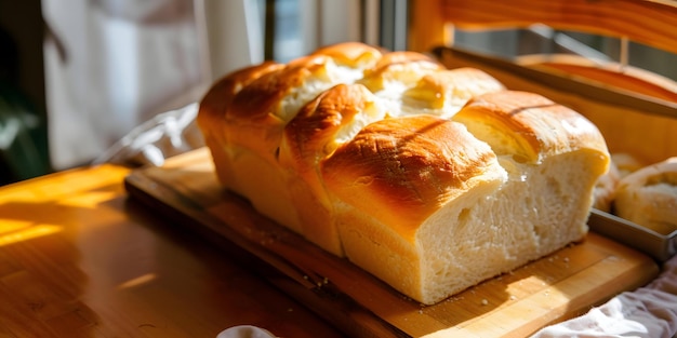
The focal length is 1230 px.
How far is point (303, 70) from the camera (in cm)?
80.9
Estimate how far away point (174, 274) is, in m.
0.757
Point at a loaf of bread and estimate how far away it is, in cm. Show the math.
Position in the image: (406, 163)
Endpoints: (198, 118), (591, 202)
Apparent span = sqrt((591 - 198)**2 + (202 - 118)**2) = 402 px
Physical span ~ 24.0 cm
Depth = focal length * physical span / apparent span = 1230 * 24.0 / 402 = 73.4 cm
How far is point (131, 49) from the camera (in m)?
0.982
